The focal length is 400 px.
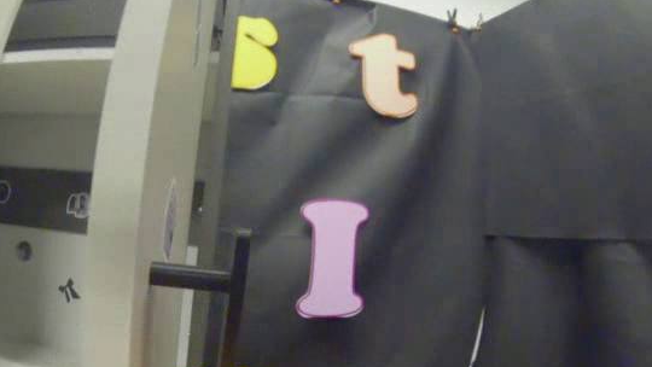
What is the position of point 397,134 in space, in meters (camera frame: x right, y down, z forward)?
(0.191, -0.144, 0.994)

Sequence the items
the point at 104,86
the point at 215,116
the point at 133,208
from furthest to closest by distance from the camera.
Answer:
the point at 104,86 → the point at 215,116 → the point at 133,208

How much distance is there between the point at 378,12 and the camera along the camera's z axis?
1.07 metres

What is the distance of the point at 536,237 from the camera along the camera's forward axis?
2.742ft

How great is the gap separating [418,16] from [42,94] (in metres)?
1.07

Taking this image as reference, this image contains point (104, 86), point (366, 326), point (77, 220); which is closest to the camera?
point (104, 86)

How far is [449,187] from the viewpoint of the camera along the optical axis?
1.00 meters

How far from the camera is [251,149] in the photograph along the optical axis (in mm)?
880

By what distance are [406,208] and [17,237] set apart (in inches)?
34.23

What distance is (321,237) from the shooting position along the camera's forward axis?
890mm

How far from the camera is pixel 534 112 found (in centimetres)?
88.9

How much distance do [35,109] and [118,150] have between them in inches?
23.39

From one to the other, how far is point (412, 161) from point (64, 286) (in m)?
0.84

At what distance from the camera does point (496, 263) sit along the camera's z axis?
3.119 ft

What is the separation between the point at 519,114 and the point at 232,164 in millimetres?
765

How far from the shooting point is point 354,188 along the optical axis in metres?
0.93

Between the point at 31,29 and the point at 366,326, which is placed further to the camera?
the point at 366,326

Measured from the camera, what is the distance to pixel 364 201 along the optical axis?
0.93 meters

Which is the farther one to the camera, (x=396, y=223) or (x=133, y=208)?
(x=396, y=223)

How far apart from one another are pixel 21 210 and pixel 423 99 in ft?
3.29

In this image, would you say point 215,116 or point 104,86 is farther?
point 104,86

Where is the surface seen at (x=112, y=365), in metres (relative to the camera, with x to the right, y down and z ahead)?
(-0.064, 0.065, 0.095)

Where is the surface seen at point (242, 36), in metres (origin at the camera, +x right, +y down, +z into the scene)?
(-0.187, -0.428, 0.909)
